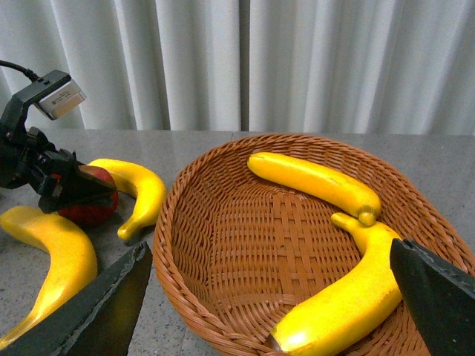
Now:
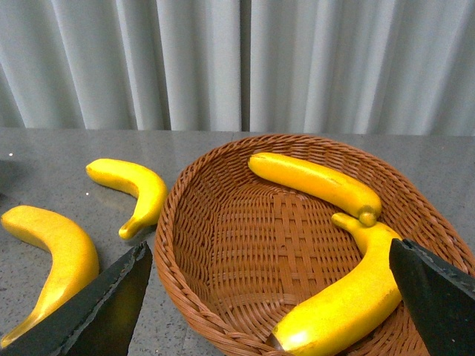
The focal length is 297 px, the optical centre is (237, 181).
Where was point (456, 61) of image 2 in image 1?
[455, 60]
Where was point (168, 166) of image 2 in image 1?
[168, 166]
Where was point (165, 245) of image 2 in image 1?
[163, 245]
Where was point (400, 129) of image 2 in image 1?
[400, 129]
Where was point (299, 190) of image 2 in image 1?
[298, 190]
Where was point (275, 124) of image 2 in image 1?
[275, 124]
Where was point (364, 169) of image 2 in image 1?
[363, 169]
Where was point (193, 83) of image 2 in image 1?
[192, 83]
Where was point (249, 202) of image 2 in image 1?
[248, 202]
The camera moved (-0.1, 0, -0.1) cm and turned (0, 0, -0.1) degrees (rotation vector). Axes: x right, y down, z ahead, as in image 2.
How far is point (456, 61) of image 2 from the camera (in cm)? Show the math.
Same point in image 1: (455, 60)
Lens distortion: small
Corrected for the turn = (455, 60) rotated by (0, 0, 0.1) degrees = (455, 60)
Shift in x = 455 - 456 = -1 px, too small to triangulate
Estimated depth ≈ 57.0 cm
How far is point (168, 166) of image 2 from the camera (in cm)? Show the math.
Same point in image 1: (168, 166)
Lens distortion: small
Corrected for the turn = (168, 166) rotated by (0, 0, 0.1) degrees = (168, 166)
Shift in x = 168 - 168 = 0 px, too small to triangulate
Estimated depth ≈ 50.5 cm
